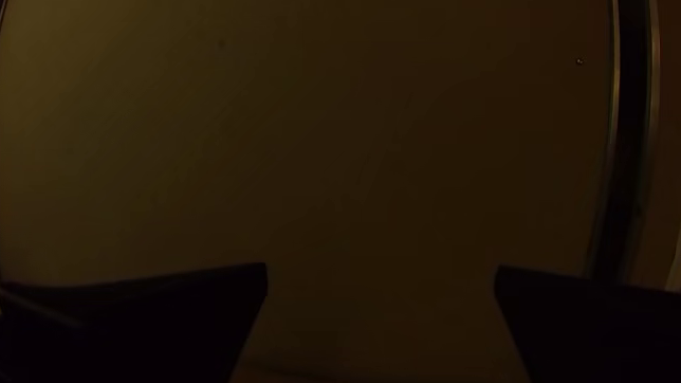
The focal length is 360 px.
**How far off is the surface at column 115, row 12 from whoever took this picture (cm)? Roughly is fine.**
About 57 centimeters.

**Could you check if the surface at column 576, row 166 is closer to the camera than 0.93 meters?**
Yes.

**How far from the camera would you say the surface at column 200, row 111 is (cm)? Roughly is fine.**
About 57 centimeters.

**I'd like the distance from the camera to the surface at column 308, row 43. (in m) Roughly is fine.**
About 0.53 meters.

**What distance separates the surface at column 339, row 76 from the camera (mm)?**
About 528 millimeters.

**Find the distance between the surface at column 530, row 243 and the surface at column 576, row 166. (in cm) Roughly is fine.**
About 15 centimeters.

